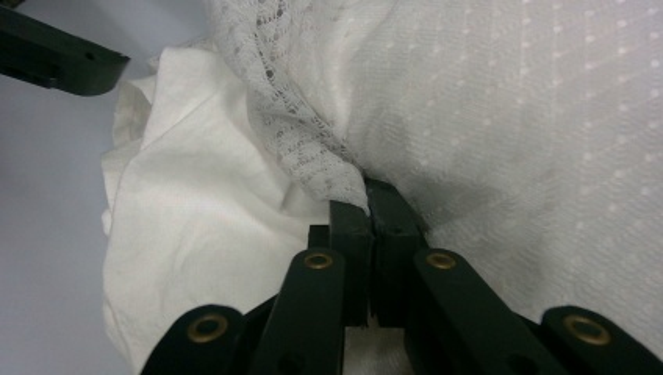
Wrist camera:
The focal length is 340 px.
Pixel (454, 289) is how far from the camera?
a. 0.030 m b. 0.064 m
b. 0.064 m

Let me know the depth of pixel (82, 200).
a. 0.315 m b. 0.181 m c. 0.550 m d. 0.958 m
b. 0.181 m

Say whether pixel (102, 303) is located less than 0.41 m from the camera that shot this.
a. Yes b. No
a. Yes

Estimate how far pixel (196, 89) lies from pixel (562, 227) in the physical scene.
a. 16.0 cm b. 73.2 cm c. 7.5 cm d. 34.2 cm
a. 16.0 cm

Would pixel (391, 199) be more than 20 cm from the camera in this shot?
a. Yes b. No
b. No

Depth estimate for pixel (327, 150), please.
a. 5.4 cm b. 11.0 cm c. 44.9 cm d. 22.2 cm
b. 11.0 cm

